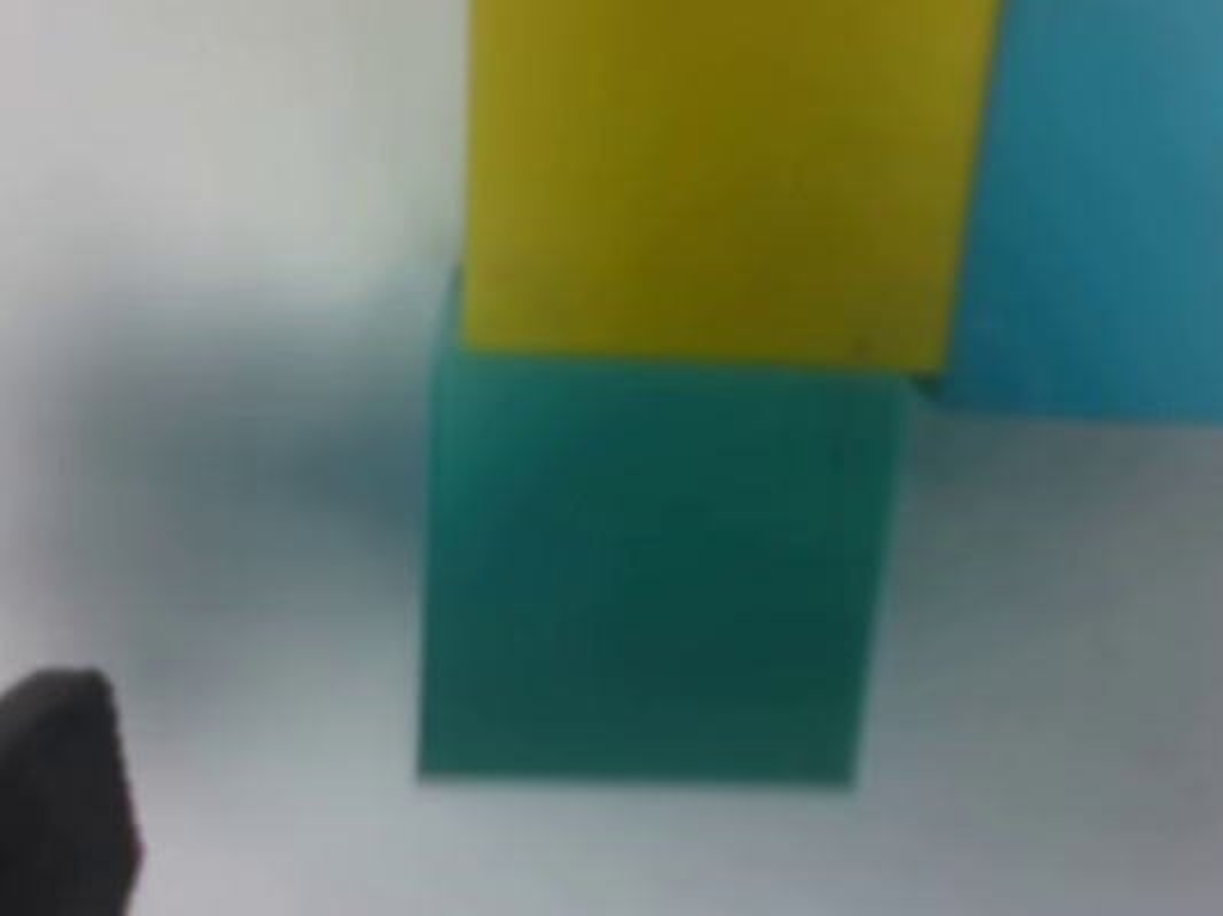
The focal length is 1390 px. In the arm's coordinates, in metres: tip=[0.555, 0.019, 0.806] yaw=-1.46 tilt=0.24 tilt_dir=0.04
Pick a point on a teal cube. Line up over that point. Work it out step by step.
Teal cube: pixel (659, 561)
Spot straight below the gripper: (653, 689)
Error right in the image ≈ 0.000 m
Error up in the image ≈ 0.012 m
Image right, in the arm's axes = (cos(yaw), sin(yaw)) = (cos(-1.46), sin(-1.46)) = (0.111, -0.994)
Image up, in the arm's axes = (-sin(yaw), cos(yaw)) = (0.994, 0.111)
Move = error right × image right + error up × image up = 0.000 × (0.111, -0.994) + 0.012 × (0.994, 0.111) = (0.012, 0.001) m
Goal = tip + move = (0.555, 0.019) + (0.012, 0.001) = (0.567, 0.020) m
Length of the move = √(0.012² + 0.001²) = 0.012 m
Lined up already (within 0.02 m)? 0.012 < 0.02, so yes
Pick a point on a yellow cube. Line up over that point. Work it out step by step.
Yellow cube: pixel (728, 92)
Spot straight below the gripper: (653, 689)
Error right in the image ≈ 0.005 m
Error up in the image ≈ 0.052 m
Image right, in the arm's axes = (cos(yaw), sin(yaw)) = (cos(-1.46), sin(-1.46)) = (0.111, -0.994)
Image up, in the arm's axes = (-sin(yaw), cos(yaw)) = (0.994, 0.111)
Move = error right × image right + error up × image up = 0.005 × (0.111, -0.994) + 0.052 × (0.994, 0.111) = (0.052, 0.001) m
Goal = tip + move = (0.555, 0.019) + (0.052, 0.001) = (0.607, 0.020) m
Length of the move = √(0.052² + 0.001²) = 0.052 m
Lined up already (within 0.02 m)? 0.052 ≥ 0.02, so no
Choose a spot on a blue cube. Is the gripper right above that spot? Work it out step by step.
Blue cube: pixel (1162, 159)
Spot straight below the gripper: (653, 689)
Error right in the image ≈ 0.042 m
Error up in the image ≈ 0.047 m
Image right, in the arm's axes = (cos(yaw), sin(yaw)) = (cos(-1.46), sin(-1.46)) = (0.111, -0.994)
Image up, in the arm's axes = (-sin(yaw), cos(yaw)) = (0.994, 0.111)
Move = error right × image right + error up × image up = 0.042 × (0.111, -0.994) + 0.047 × (0.994, 0.111) = (0.051, -0.037) m
Goal = tip + move = (0.555, 0.019) + (0.051, -0.037) = (0.606, -0.018) m
Length of the move = √(0.051² + (-0.037)²) = 0.063 m
Lined up (within 0.02 m)? 0.063 ≥ 0.02, so no
